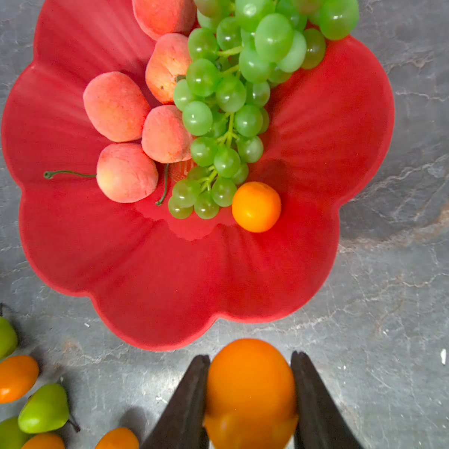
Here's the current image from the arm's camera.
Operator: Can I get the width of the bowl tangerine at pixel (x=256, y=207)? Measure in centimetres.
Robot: 3.2 centimetres.
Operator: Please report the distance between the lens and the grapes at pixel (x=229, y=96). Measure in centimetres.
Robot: 15.1 centimetres.
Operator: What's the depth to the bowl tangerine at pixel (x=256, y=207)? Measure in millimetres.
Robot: 159 millimetres.
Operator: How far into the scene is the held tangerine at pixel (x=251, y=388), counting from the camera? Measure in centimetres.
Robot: 7.4 centimetres.
